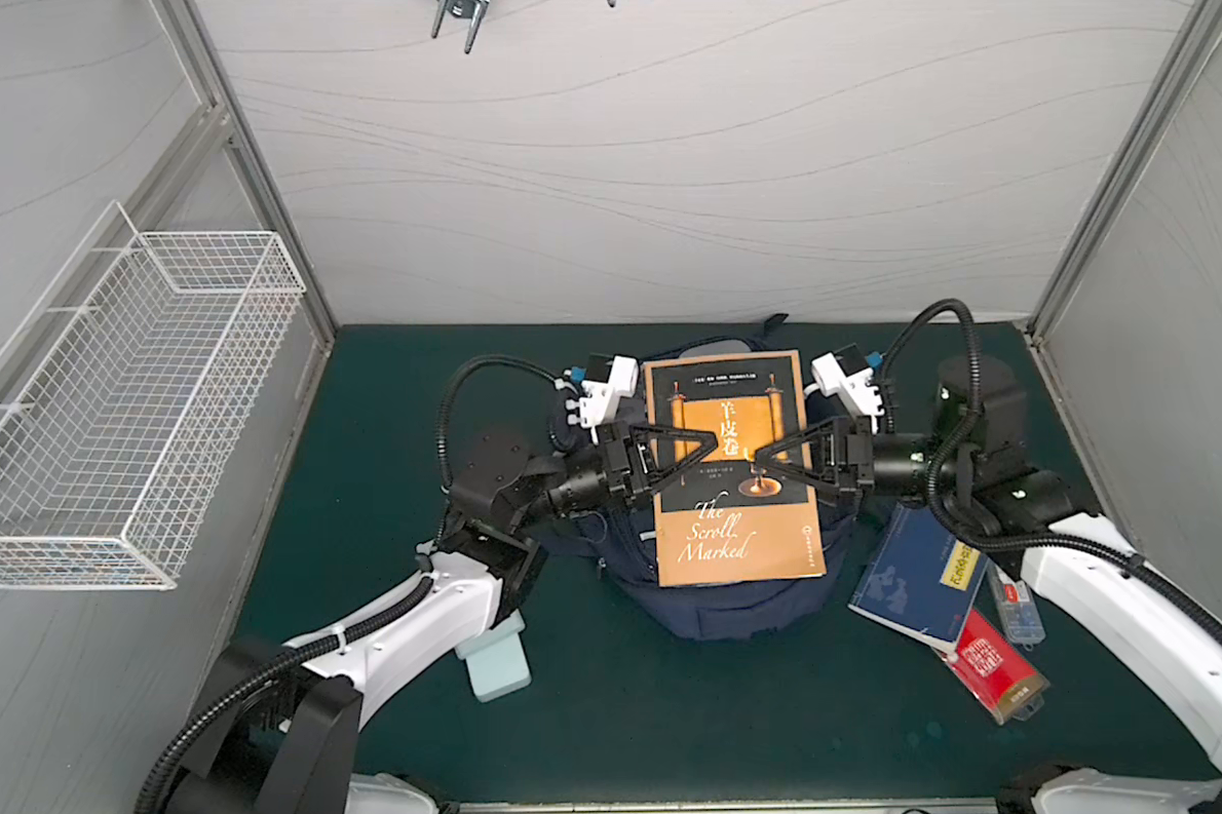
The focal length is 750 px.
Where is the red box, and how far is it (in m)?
(998, 673), 0.880 m
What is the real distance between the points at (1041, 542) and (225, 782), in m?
0.56
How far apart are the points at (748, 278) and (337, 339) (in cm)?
68.7
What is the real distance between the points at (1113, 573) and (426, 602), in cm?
48.7
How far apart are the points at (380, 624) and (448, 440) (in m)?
0.15
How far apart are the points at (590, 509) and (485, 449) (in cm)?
12.2
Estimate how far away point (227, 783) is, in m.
0.43
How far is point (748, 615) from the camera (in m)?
0.87
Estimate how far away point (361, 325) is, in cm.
125.9
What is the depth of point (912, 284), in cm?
122.0
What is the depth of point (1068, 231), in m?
1.14
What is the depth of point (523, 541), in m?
0.65
